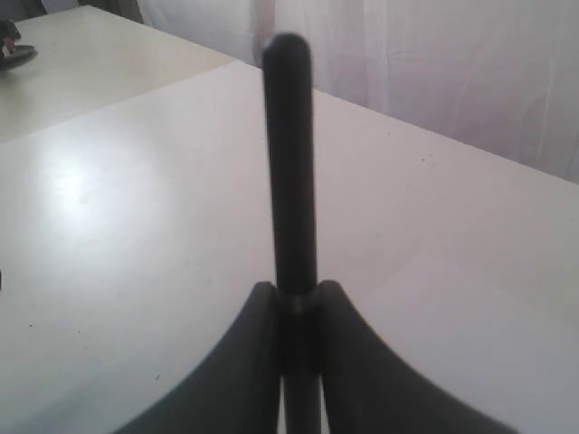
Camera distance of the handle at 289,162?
The handle at 289,162 has a depth from the camera of 3.5 in.
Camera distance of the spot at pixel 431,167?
The spot at pixel 431,167 has a depth from the camera of 26.3 in.
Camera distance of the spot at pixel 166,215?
The spot at pixel 166,215 has a depth from the camera of 24.8 in.
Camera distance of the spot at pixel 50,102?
The spot at pixel 50,102 has a depth from the camera of 40.7 in.
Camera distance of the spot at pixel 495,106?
The spot at pixel 495,106 has a depth from the camera of 28.3 in.
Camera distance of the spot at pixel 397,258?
The spot at pixel 397,258 has a depth from the camera of 20.5 in.
